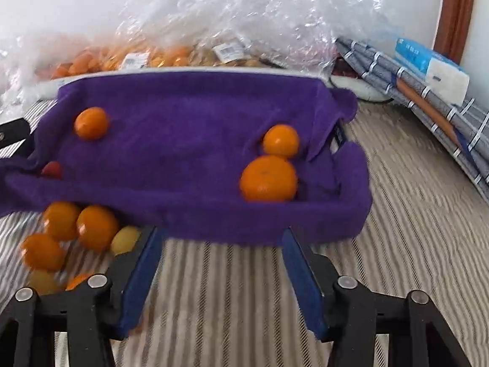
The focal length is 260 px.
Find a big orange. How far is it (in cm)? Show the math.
Location: (269, 179)
Edges: (240, 178), (296, 178)
Size in the image = 296 − 240 = 56 px
Real size ≈ 4.1 cm
Distance = focal length × real size ÷ size in the image = 260 × 4.1 ÷ 56 = 19.0 cm
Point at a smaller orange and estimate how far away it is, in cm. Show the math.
Location: (280, 141)
Edges: (263, 136), (299, 144)
Size in the image = √((299 − 263)² + (144 − 136)²) = 37 px
Real size ≈ 3.2 cm
Distance = focal length × real size ÷ size in the image = 260 × 3.2 ÷ 37 = 22.5 cm
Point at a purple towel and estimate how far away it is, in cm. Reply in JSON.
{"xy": [181, 138], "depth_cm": 26.5}
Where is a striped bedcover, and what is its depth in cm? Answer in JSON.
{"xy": [221, 346], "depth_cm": 12.6}
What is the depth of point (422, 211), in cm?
18.6
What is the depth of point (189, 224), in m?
0.172
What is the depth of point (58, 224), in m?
0.167
